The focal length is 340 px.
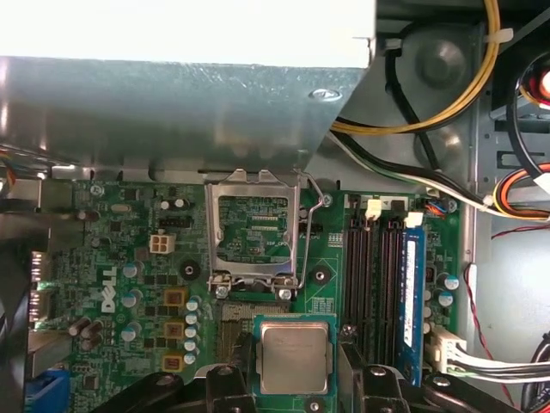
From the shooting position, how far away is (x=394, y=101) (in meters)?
0.21

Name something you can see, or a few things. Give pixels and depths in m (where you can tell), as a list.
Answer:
- socket (247, 314)
- cpu (294, 354): 0.147 m

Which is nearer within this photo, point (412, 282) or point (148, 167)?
point (412, 282)

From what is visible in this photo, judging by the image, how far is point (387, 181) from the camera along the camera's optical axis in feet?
0.66

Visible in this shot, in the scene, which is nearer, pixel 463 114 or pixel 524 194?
pixel 524 194

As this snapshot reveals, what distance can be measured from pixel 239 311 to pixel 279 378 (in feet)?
0.17

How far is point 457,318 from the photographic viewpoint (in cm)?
19.7

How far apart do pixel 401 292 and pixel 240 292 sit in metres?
0.09

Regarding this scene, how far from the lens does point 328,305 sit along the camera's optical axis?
0.638ft

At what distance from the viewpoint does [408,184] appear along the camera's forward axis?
0.649ft

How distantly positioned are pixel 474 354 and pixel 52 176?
27.0 cm

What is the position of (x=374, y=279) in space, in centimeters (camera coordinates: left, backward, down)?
(-5.7, -19.3, 3.8)

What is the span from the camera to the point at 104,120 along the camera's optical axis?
97 millimetres

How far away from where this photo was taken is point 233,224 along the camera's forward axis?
0.640 feet

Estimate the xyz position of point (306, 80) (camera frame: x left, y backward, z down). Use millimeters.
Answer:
(-6, -61, -23)

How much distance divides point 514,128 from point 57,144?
0.19m

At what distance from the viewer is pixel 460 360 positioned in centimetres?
16.7
